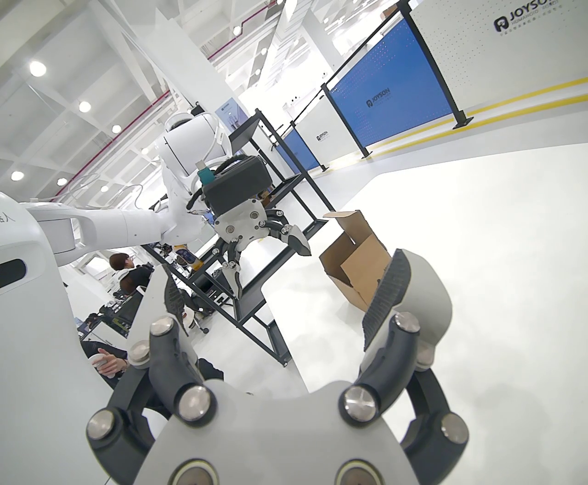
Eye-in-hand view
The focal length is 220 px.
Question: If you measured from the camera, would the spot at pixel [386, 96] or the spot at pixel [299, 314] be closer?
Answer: The spot at pixel [299, 314].

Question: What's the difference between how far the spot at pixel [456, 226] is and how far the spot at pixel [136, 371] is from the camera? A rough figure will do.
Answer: Approx. 31 cm.

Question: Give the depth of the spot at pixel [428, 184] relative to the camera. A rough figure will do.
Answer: Approx. 54 cm.

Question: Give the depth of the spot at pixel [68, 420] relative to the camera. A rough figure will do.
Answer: Approx. 24 cm.

